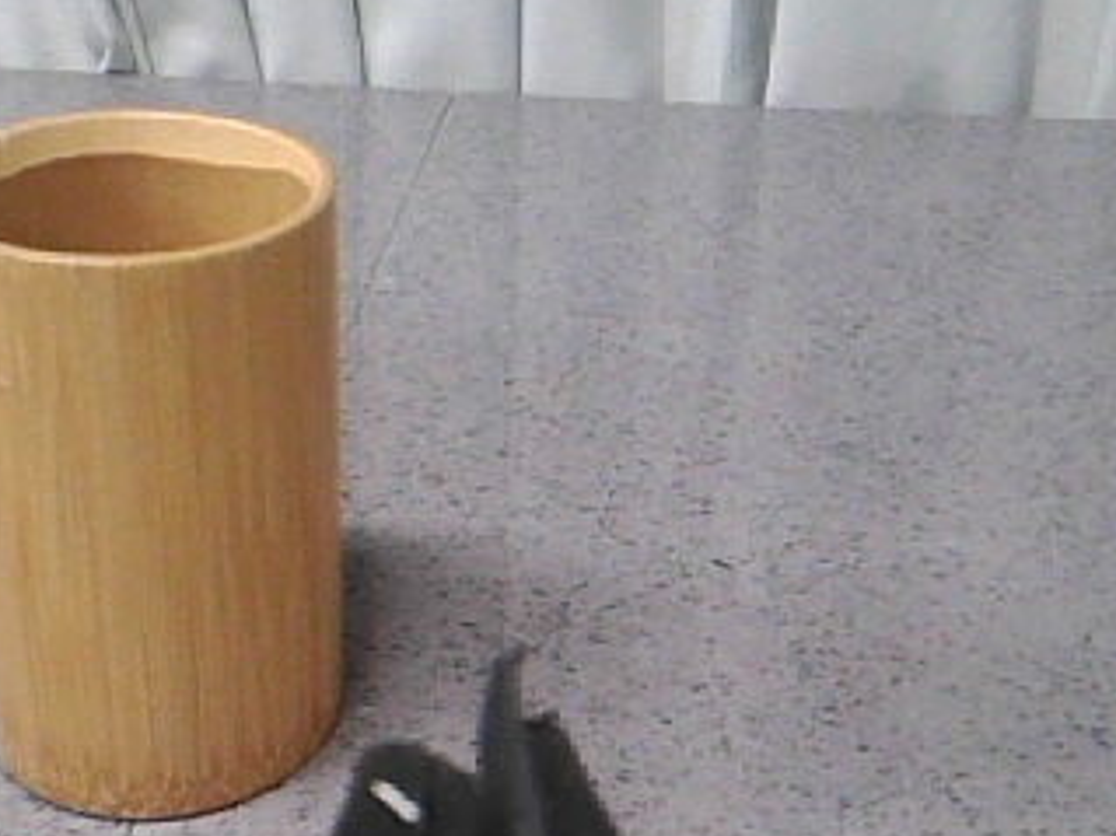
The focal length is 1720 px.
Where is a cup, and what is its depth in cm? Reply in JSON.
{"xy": [134, 264], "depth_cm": 31.0}
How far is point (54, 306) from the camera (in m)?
0.312
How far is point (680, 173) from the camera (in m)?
0.694
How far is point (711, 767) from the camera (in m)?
0.382
